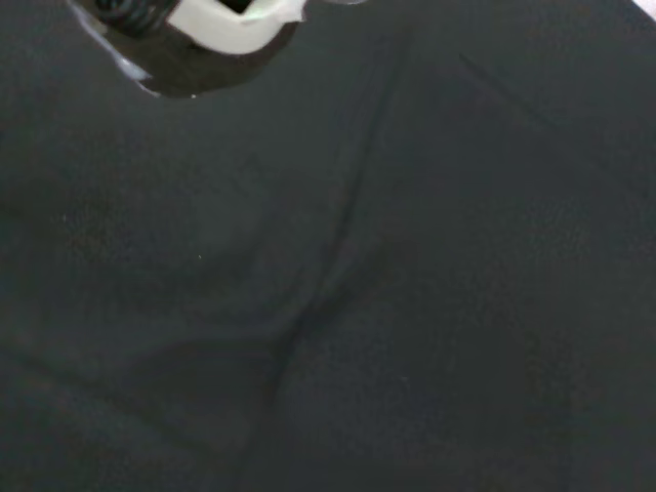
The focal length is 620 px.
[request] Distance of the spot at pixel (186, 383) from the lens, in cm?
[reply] 33.0
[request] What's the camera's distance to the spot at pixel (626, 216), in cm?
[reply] 60.4
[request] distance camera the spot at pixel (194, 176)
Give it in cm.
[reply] 38.5
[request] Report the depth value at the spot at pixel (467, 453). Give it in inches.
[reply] 15.7
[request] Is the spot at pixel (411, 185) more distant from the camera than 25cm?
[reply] yes
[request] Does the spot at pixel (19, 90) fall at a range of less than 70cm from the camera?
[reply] yes
